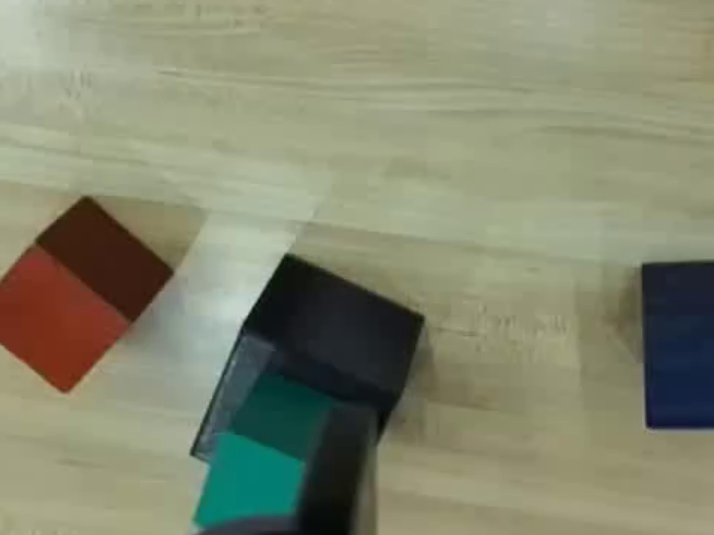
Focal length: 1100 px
If the dark blue cube at pixel (710,302) stays put and the red cube at pixel (87,277) is nudged sideways toward it, is the red cube at pixel (87,277) nudged right or left?
right
If the red cube at pixel (87,277) were in the middle of the frame, which direction, left or right, would the camera turn to put the larger black cube at pixel (332,336) there instead?
right
Which would a vertical shutter slit moving right-to-left across the frame expose first, the larger black cube at pixel (332,336) or the dark blue cube at pixel (710,302)?
the dark blue cube
